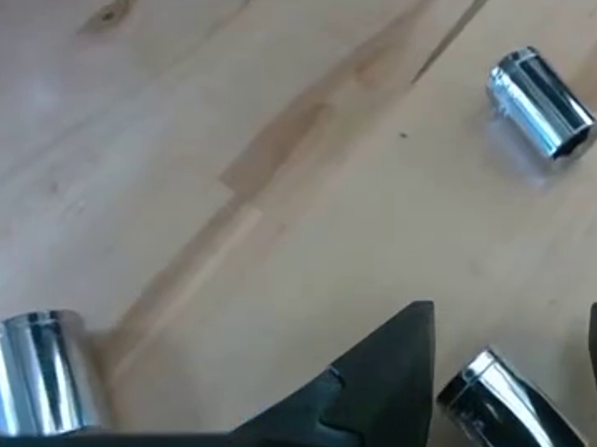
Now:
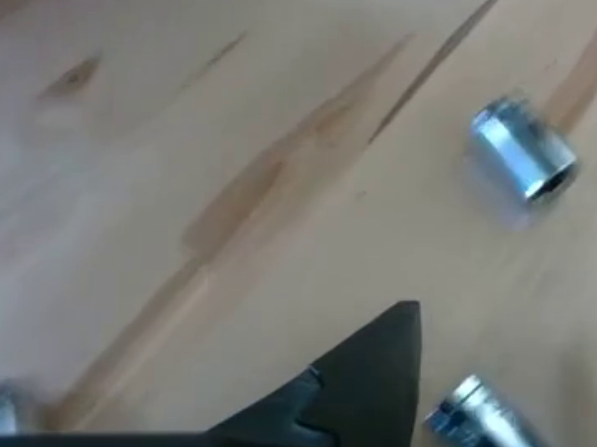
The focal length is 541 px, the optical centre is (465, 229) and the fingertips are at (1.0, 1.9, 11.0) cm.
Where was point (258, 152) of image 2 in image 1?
[295, 94]
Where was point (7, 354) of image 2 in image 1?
[51, 290]
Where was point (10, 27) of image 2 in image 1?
out of view
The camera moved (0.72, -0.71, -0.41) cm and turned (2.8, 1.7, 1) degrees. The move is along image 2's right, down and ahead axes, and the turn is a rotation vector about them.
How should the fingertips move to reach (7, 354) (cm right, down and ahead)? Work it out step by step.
In image 1: (51, 290)
Lens distortion: small
Without the rotation = (51, 290) rotated by (-2.8, -1.7, -1) degrees = (23, 326)
Parallax in y = 326 - 354 = -28 px
Pixels from centre = 326 - 229 = 97 px
Depth = (focal length * move down - pixels from centre * move ahead) / parallax = (541 * (-0.71) - 97 * (-0.41)) / (-28) = (-384.11 - (-39.77)) / (-28) = -344.34 / (-28) = 12.3 cm
Right of the camera ~ -10.6 cm
Down from the camera ~ 2.9 cm
Offset = (right, down, depth) - fingertips = (-10.6, 2.9, 12.3) - (1.0, 1.9, 11.0) = (-11.6, 1.0, 1.3) cm
Would the fingertips close on that exact spot? no
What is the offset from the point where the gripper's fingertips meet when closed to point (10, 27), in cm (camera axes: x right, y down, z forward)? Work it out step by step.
In image 1: out of view, so can't triangulate
Depth ~ 15.7 cm
Right of the camera ~ -13.4 cm
Down from the camera ~ -6.0 cm
Offset = (right, down, depth) - fingertips = (-13.4, -6.0, 15.7) - (1.0, 1.9, 11.0) = (-14.4, -7.9, 4.7) cm
Would the fingertips close on that exact spot? no
